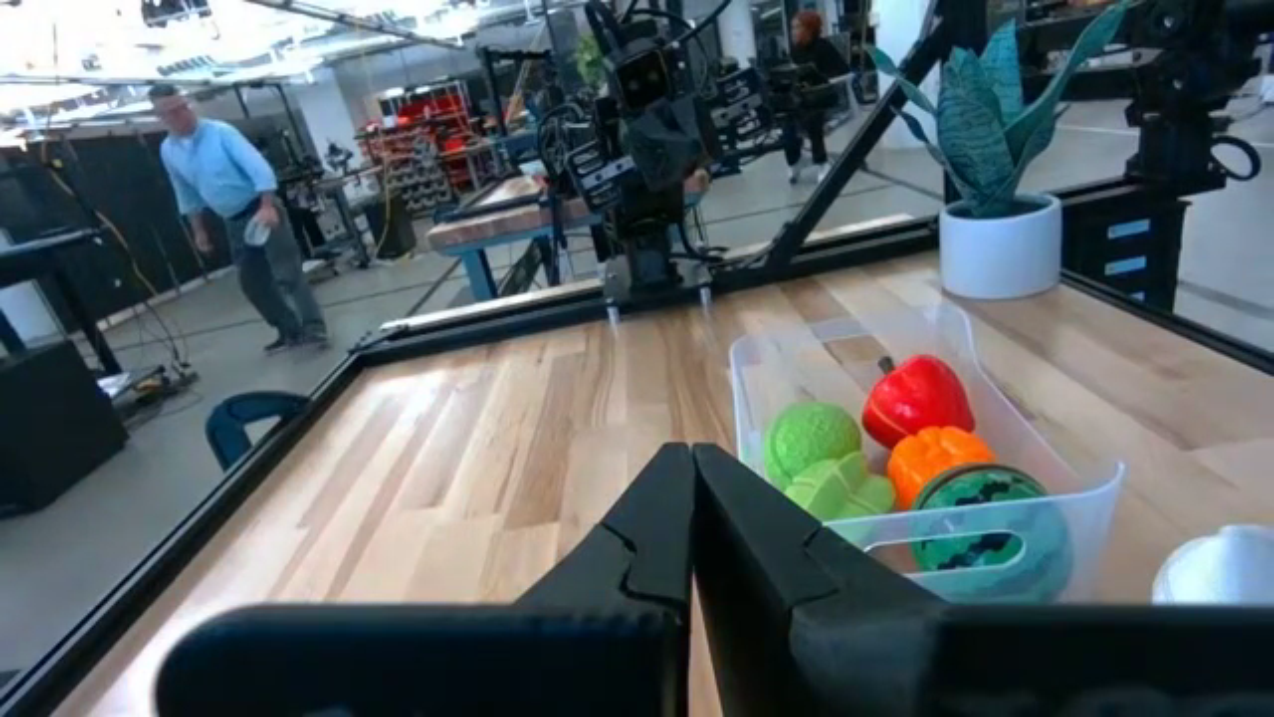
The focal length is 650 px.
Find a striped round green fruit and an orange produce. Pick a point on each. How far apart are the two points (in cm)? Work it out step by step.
Striped round green fruit: at (811, 435), depth ~ 35.0 cm
Orange produce: at (940, 449), depth ~ 32.1 cm
Difference in the image plane ~ 5.8 cm
Depth difference = 35.0 - 32.1 = 2.9 cm
Distance = sqrt(difference in the image plane**2 + depth difference**2) = sqrt(5.8**2 + 2.9**2) = 6.5 cm
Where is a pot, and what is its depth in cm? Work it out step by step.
Position in the image: (998, 251)
Edges: (1001, 218), (1001, 297)
Span in the image = 297 - 218 = 79 px
True span ~ 7.0 cm
Depth = focal length * true span / span in the image = 650 * 7.0 / 79 = 57.6 cm
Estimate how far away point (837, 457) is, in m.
0.342
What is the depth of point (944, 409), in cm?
36.3
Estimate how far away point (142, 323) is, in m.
4.200
